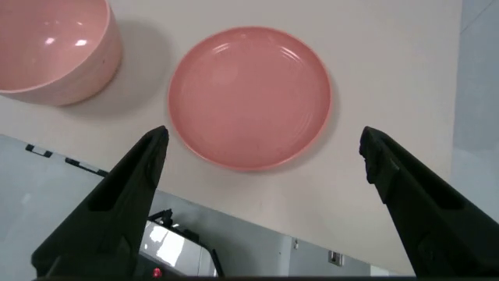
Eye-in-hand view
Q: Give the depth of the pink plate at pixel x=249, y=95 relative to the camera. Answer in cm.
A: 29.1 cm
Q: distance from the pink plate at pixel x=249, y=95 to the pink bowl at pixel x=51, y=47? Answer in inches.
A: 10.0 in
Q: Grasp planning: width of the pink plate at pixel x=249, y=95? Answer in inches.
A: 6.7 in
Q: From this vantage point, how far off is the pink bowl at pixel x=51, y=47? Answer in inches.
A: 12.3 in
